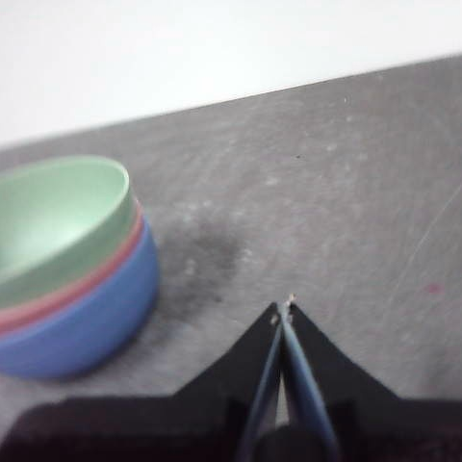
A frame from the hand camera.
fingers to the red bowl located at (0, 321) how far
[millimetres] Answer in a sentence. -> Distance from the claw tips to the red bowl located at (0, 321) is estimated at 189 mm.
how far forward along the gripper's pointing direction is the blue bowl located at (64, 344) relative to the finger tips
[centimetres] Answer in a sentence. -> Measured along the approach axis, the fingertips are short of the blue bowl located at (64, 344) by 10.5 cm.
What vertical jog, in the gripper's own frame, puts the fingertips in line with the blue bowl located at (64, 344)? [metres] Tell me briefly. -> Shift 0.087 m down.
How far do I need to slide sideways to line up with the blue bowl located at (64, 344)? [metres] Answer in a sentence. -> The left-right offset of the blue bowl located at (64, 344) with respect to the end effector is 0.131 m to the left.
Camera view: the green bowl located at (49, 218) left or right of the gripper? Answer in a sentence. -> To center on the green bowl located at (49, 218), the arm must translate left.
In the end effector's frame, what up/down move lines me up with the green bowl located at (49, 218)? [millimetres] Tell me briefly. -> Shift 51 mm down.
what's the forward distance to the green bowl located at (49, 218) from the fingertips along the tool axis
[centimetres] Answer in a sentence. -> Projected onto the approach axis, the distance from the fingertips to the green bowl located at (49, 218) comes to 22.9 cm.
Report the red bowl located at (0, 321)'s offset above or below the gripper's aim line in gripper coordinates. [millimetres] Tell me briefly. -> Go 61 mm down.
